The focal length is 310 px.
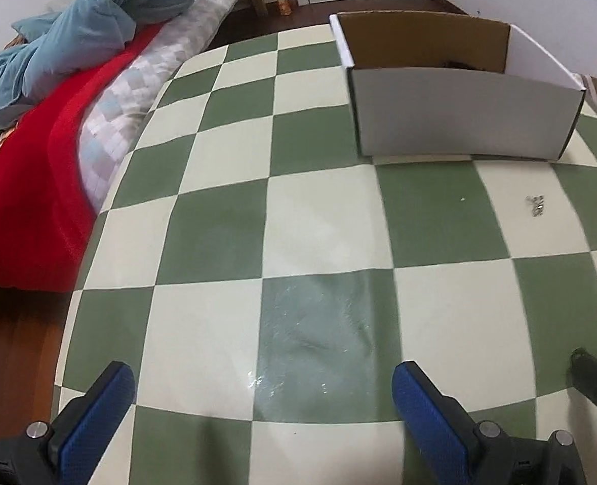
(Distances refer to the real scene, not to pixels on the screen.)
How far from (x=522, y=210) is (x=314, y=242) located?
5.73 inches

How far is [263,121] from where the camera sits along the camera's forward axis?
0.264 meters

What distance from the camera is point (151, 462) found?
0.128m

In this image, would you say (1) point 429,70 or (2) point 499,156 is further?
(2) point 499,156

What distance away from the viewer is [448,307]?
0.150 meters

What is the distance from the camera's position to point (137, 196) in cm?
24.6

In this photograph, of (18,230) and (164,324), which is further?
(18,230)

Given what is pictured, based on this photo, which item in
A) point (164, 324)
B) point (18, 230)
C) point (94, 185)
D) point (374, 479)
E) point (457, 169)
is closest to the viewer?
point (374, 479)

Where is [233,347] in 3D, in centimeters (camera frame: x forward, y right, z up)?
(16.0, -3.5, -5.7)

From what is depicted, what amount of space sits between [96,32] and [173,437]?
613 millimetres

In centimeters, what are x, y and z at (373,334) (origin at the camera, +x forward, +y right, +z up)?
(15.0, 3.9, -4.6)

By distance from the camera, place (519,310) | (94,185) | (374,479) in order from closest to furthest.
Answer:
(374,479) < (519,310) < (94,185)

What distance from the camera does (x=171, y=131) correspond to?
0.291 metres

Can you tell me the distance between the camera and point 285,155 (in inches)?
9.16

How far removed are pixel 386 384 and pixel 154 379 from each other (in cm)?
13.1

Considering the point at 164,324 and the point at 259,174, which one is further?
the point at 259,174

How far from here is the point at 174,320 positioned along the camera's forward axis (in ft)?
0.574

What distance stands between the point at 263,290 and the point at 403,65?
248mm

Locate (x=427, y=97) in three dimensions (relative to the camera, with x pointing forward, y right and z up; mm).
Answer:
(166, 81, 90)

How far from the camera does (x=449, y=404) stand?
0.078m

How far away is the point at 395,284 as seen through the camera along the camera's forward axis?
16.3cm

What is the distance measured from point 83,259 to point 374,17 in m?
0.332
